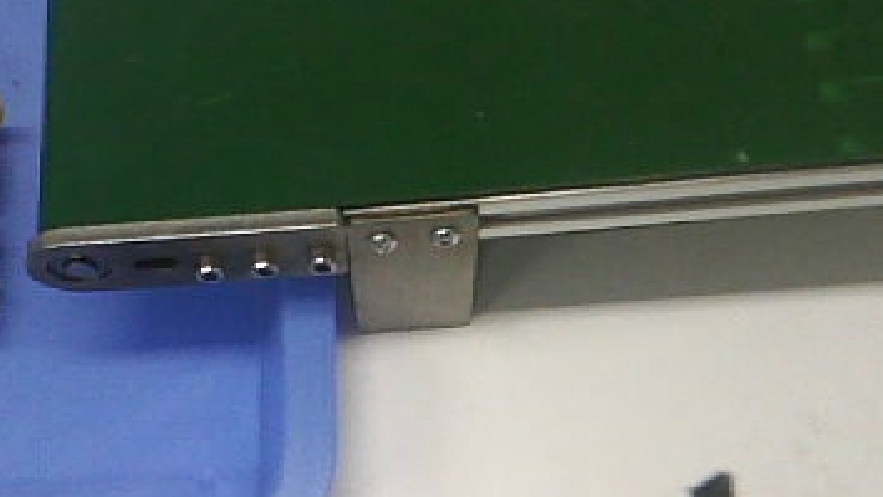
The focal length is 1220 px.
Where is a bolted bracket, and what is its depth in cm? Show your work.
Position in the image: (414, 252)
Endpoints: (350, 271), (477, 263)
Apparent size = √((477 - 350)² + (271 - 263)²) = 127 px
Actual size ≈ 3.4 cm
Depth = focal length · actual size / apparent size = 1220 · 3.4 / 127 = 32.7 cm
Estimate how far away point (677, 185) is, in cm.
29.6
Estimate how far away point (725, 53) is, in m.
0.304
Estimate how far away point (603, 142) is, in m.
0.299
